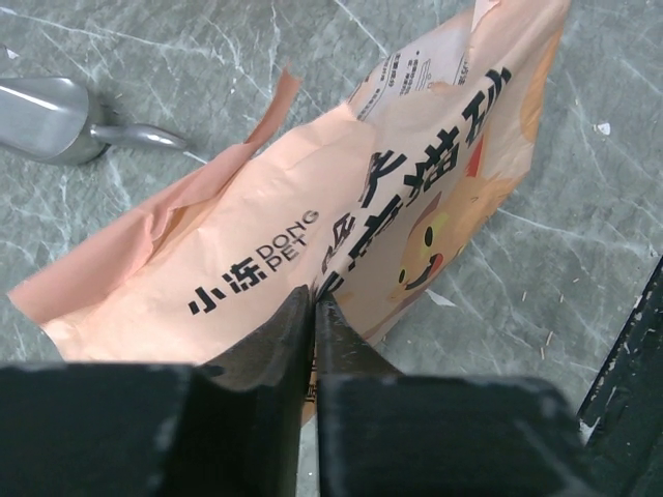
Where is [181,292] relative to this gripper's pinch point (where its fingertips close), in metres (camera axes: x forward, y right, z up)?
(0.010, -0.052, 0.001)

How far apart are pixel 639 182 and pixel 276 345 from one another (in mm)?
315

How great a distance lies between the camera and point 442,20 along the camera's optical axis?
1.120 ft

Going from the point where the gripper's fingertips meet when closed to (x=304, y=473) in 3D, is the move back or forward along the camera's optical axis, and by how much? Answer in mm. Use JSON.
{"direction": "back", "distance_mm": 79}

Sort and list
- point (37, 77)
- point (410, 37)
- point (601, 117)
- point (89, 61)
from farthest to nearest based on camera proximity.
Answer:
point (89, 61)
point (37, 77)
point (410, 37)
point (601, 117)

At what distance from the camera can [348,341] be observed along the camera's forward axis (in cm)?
9.5

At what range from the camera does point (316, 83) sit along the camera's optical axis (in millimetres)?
352

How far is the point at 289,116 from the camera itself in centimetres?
34.9

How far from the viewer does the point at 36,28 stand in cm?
42.4

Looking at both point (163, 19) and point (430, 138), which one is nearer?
point (430, 138)

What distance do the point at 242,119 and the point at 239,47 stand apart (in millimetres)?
75

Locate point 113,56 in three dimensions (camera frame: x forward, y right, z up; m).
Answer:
(0.398, -0.215, 0.193)

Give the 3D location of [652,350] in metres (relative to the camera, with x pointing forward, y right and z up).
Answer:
(0.267, 0.215, -0.066)

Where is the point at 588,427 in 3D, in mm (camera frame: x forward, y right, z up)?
(266, 172, -117)

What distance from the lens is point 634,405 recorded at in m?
0.263

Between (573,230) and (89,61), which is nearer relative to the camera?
(573,230)

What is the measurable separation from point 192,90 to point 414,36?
0.673 feet

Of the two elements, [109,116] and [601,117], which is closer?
[601,117]

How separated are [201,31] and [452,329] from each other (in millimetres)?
353

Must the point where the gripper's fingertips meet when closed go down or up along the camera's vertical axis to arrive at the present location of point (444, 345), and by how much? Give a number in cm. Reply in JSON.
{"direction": "down", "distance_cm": 5.0}

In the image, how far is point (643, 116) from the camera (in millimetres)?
297

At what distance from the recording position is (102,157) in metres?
0.377

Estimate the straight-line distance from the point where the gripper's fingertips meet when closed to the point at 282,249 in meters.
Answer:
0.033

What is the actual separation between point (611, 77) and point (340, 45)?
0.217 m

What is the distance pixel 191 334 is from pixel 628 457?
0.284 meters

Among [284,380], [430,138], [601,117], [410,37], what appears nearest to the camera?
[284,380]

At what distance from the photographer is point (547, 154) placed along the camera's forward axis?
11.98 inches
